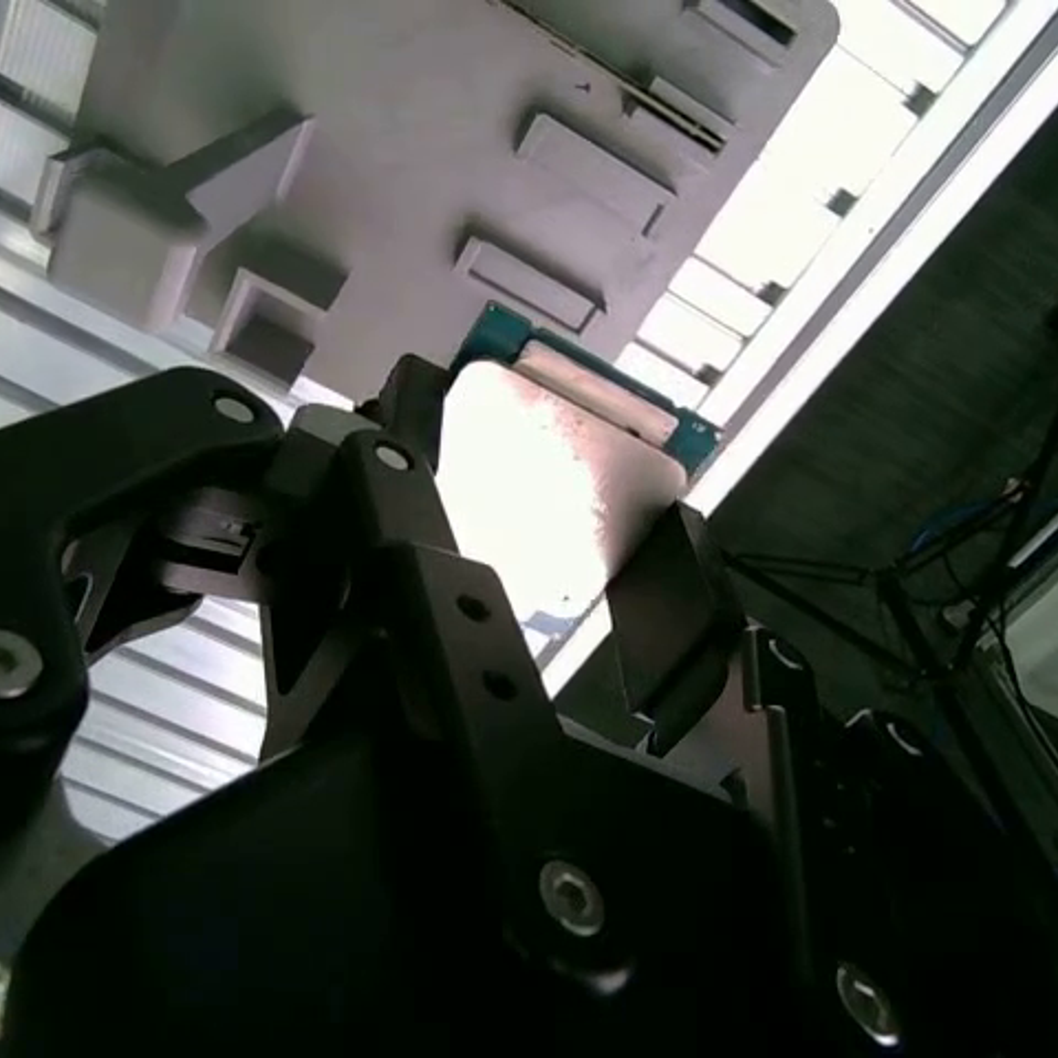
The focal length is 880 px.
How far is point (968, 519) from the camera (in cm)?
119.0
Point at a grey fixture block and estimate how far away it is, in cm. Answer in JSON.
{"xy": [552, 144], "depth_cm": 29.4}
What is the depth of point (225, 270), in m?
0.340
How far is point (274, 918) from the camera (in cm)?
6.1
